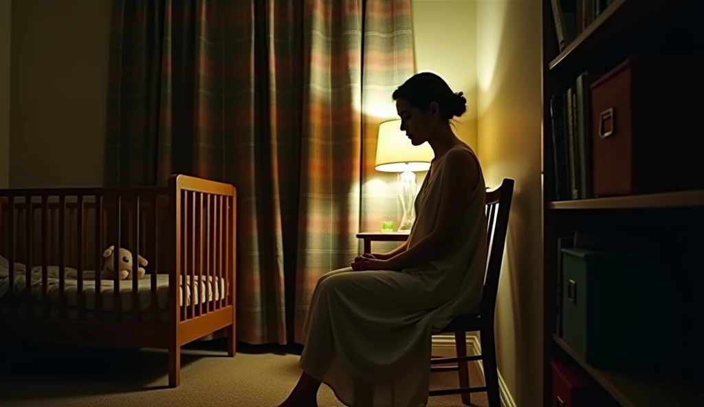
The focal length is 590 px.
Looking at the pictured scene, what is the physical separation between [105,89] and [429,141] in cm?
221

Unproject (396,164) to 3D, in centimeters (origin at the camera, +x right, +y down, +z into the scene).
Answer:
(21, -19, 286)

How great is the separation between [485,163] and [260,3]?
1.48 metres

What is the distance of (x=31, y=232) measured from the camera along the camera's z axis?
264cm

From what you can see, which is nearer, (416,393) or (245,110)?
(416,393)

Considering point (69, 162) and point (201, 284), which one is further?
point (69, 162)

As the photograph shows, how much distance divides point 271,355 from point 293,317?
223 millimetres

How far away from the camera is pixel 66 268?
121 inches

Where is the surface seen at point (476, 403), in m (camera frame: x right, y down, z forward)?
(0.46, 0.73, 2.18)

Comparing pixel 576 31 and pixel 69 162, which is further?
pixel 69 162

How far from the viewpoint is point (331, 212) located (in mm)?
3070

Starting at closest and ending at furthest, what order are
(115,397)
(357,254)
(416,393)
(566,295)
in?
(566,295) → (416,393) → (115,397) → (357,254)

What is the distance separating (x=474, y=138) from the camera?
9.98 ft

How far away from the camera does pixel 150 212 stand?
3.20 meters

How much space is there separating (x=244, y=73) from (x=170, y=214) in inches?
41.2

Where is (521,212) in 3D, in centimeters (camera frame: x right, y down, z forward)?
(54, 3, 189)

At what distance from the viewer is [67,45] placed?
3426 millimetres

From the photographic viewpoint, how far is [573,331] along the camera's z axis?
1128 millimetres

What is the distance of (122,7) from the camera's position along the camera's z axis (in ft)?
10.7

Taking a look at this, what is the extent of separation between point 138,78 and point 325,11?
3.54ft

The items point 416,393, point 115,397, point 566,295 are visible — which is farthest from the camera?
point 115,397

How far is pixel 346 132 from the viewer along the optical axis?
10.1ft

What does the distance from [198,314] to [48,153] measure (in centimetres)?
153
